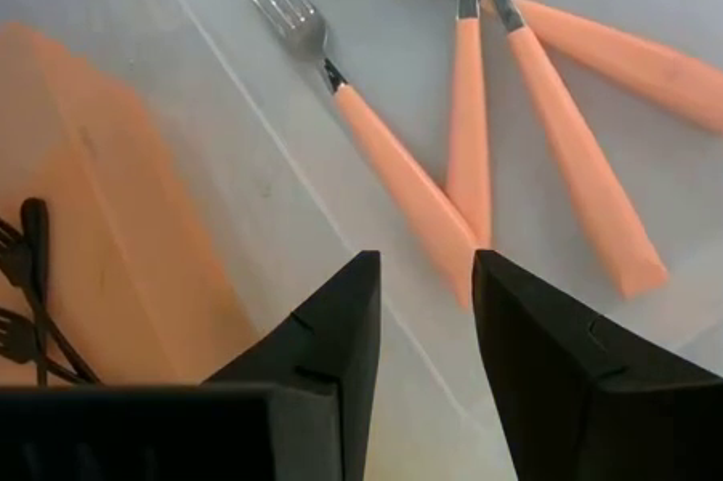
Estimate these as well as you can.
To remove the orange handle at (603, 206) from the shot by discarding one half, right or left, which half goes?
Right
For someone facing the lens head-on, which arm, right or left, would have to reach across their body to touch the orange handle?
Right
